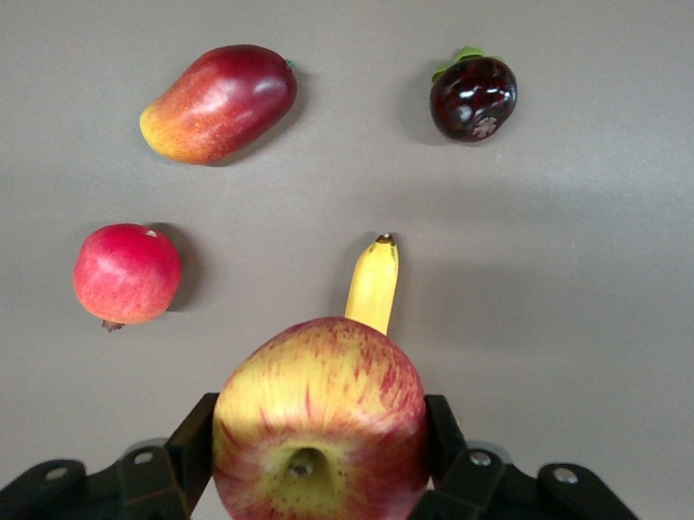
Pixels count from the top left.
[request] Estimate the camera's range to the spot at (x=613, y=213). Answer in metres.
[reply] 0.349 m
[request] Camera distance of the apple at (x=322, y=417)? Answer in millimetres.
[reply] 115 mm
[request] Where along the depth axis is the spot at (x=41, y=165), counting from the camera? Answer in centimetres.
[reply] 35.9 cm
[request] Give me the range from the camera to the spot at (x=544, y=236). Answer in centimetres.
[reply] 35.5 cm
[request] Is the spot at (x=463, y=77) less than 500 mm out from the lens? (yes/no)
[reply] yes
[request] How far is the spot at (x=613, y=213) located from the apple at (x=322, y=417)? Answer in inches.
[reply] 13.3 in
